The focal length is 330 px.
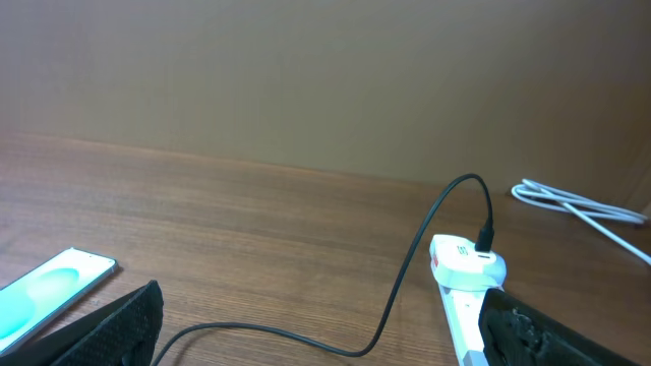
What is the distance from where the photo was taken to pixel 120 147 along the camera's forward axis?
0.646 meters

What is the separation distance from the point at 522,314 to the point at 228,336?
10.70 inches

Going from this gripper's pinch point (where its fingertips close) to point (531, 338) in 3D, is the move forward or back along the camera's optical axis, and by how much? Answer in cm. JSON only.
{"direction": "back", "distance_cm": 2.2}

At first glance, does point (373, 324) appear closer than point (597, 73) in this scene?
Yes

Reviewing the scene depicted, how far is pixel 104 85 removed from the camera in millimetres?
613

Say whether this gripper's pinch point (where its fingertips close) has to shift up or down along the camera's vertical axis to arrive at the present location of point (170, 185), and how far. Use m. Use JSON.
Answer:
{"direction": "up", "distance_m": 0.029}

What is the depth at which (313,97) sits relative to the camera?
23.12 inches

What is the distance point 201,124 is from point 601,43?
0.685 meters

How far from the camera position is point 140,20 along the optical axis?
21.96 inches

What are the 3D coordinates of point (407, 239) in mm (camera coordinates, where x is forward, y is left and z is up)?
(454, -117, -79)

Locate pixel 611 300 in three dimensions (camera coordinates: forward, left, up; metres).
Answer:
(0.382, -0.339, -0.138)

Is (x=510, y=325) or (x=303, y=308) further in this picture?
(x=303, y=308)

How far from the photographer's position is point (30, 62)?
0.607 m

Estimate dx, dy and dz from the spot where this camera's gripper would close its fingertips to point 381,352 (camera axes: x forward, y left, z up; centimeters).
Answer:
(19.7, -5.3, -11.7)

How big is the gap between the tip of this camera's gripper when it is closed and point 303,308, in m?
0.250

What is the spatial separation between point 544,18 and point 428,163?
28.4 centimetres

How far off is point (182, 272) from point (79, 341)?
316mm

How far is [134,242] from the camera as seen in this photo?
391mm

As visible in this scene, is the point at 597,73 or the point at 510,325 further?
the point at 597,73

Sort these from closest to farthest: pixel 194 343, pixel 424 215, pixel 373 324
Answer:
pixel 194 343 → pixel 373 324 → pixel 424 215

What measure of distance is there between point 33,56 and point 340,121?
1.896ft

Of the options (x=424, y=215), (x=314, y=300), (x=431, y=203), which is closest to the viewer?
(x=314, y=300)

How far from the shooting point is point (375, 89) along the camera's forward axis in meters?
0.571

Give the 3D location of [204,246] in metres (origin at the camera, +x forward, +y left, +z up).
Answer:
(0.398, 0.142, -0.078)

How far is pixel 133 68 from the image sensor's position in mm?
595

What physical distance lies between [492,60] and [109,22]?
25.62 inches

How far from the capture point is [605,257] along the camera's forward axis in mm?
462
